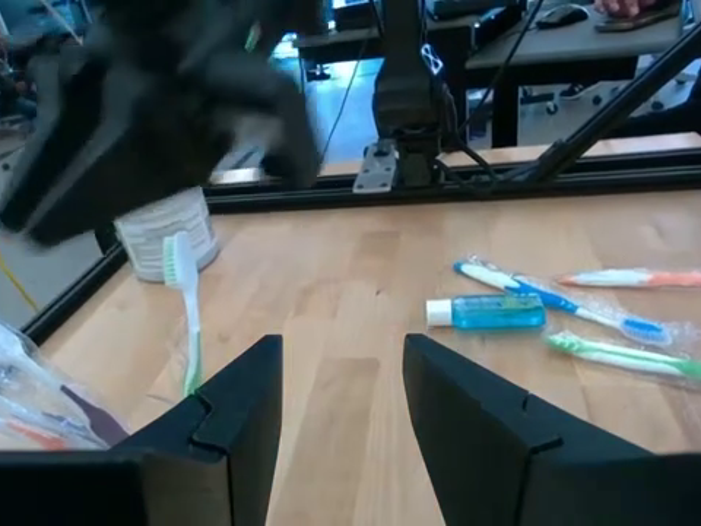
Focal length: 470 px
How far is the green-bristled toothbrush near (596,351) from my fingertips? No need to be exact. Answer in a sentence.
The separation between the fingertips and the green-bristled toothbrush near (596,351) measures 31 centimetres.

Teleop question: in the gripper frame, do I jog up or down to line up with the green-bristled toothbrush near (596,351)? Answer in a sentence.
In the gripper's own frame, pointing straight at the green-bristled toothbrush near (596,351) requires the gripper to move down.

